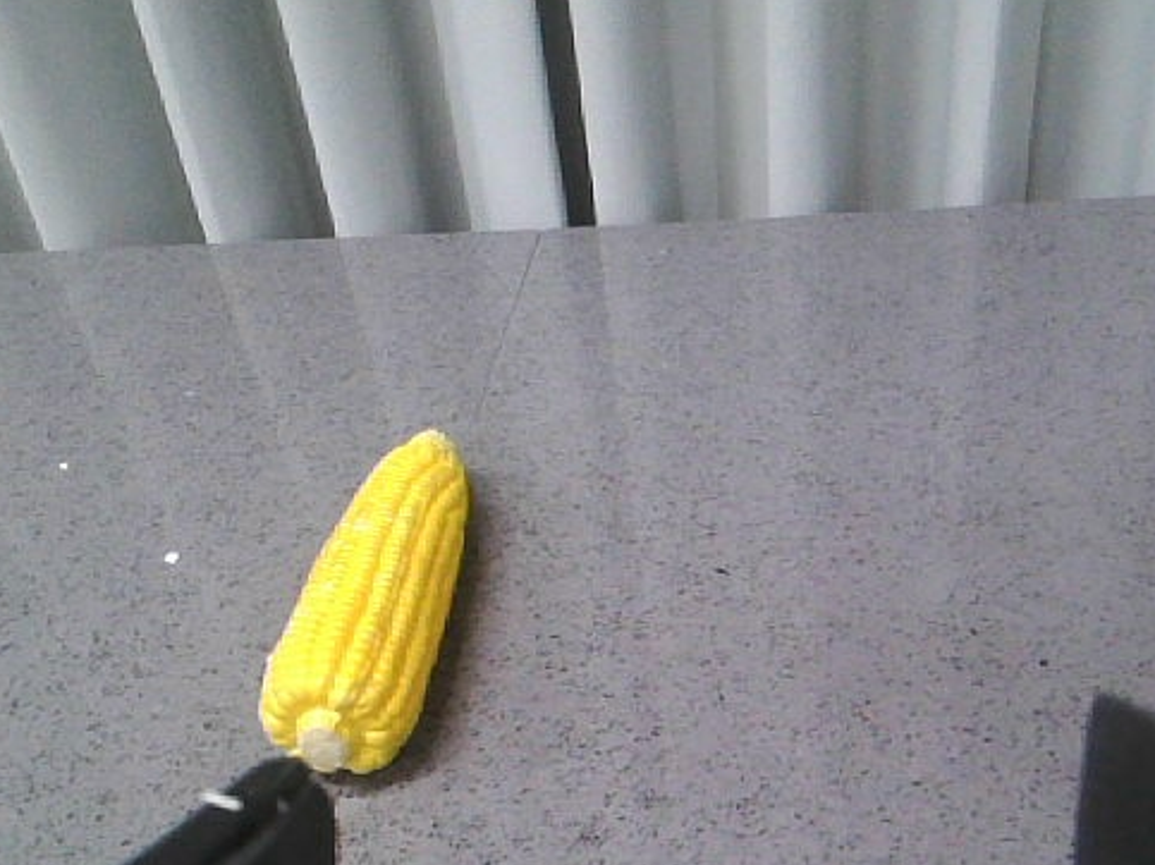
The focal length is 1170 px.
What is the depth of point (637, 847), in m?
0.358
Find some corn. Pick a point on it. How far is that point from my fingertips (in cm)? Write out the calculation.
Where the fingertips would meet: pixel (721, 835), depth ~ 11.7 cm
Corn: pixel (350, 665), depth ~ 36.6 cm
Forward = object depth - fingertip depth = 36.6 - 11.7 = 24.9 cm
Right of the fingertips ~ -10.9 cm
Down from the fingertips ~ 1.6 cm
Distance = sqrt(forward**2 + right**2 + down**2) = sqrt(24.9**2 + (-10.9)**2 + 1.6**2) = 27.2 cm
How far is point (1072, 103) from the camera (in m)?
0.737
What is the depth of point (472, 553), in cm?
48.6
